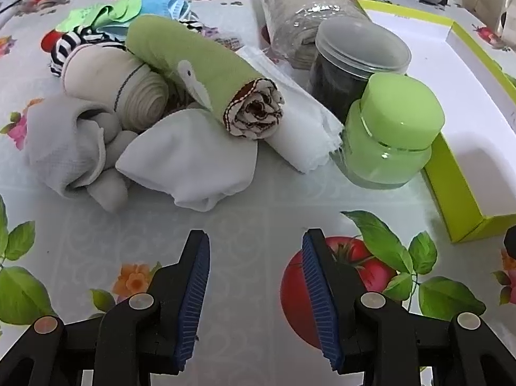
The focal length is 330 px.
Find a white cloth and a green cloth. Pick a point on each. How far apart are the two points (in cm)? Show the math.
White cloth: at (188, 157), depth ≈ 16.2 cm
Green cloth: at (220, 81), depth ≈ 15.5 cm
Gap across the image ≈ 4.1 cm
Depth gap = 16.2 - 15.5 = 0.7 cm
Straight-line distance = sqrt(gap across the image^2 + depth gap^2) = sqrt(4.1^2 + 0.7^2) = 4.2 cm
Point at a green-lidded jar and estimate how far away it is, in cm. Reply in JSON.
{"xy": [393, 124], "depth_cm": 15.9}
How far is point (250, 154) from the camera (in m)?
0.18
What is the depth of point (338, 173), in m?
0.21
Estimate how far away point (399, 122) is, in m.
0.16
